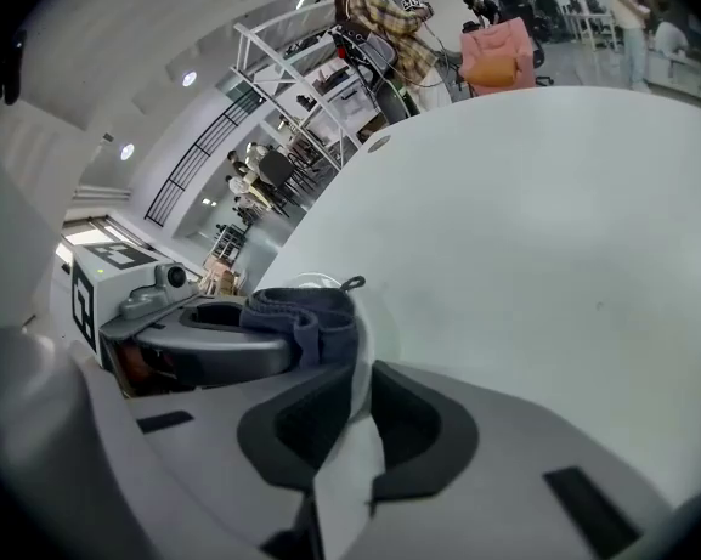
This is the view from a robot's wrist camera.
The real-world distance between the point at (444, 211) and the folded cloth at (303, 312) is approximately 15 centimetres.
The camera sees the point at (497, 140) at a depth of 13 centimetres.
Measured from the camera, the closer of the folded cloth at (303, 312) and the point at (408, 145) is the folded cloth at (303, 312).
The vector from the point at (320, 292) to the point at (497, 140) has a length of 24 centimetres.
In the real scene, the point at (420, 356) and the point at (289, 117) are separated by 226 centimetres, point to point.
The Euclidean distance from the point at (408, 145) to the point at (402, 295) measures 26 centimetres.
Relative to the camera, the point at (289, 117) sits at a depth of 144 centimetres.
